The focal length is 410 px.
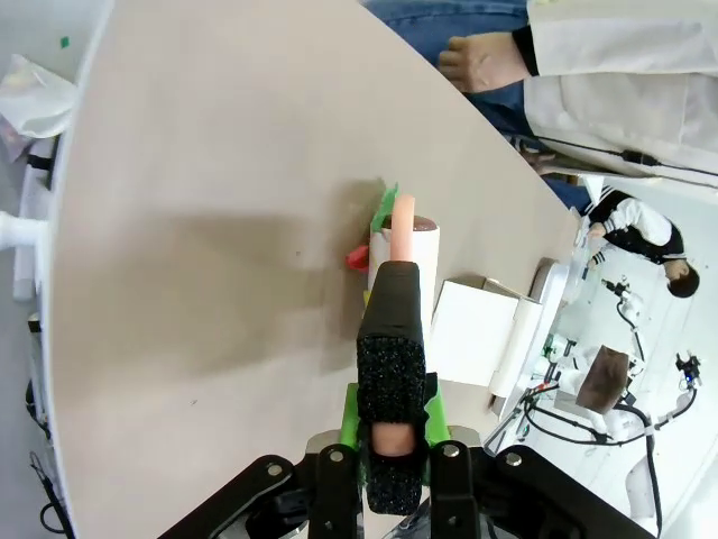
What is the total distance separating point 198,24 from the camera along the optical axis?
0.13 metres

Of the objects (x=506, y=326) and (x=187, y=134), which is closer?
(x=187, y=134)

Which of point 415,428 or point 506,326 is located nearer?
point 415,428

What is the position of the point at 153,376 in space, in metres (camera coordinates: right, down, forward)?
(-0.098, 0.048, 0.173)

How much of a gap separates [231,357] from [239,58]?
0.15 meters

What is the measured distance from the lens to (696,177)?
0.45m

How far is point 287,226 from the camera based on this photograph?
21.2 cm

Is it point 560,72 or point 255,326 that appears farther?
point 560,72

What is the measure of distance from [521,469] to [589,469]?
4.16 meters

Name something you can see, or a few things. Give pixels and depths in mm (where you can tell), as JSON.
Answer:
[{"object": "roller", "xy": [406, 250]}, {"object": "table", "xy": [201, 225], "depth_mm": 171}]

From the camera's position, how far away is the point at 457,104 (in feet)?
1.01

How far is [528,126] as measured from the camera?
56.7cm

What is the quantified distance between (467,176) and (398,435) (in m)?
0.30

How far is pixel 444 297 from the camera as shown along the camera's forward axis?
0.39 metres

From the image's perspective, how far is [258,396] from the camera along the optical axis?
0.24 meters

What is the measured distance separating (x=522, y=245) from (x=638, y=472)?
898 mm

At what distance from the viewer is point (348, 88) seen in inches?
8.33

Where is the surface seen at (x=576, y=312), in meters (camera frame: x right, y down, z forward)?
(1.983, 0.337, 3.356)
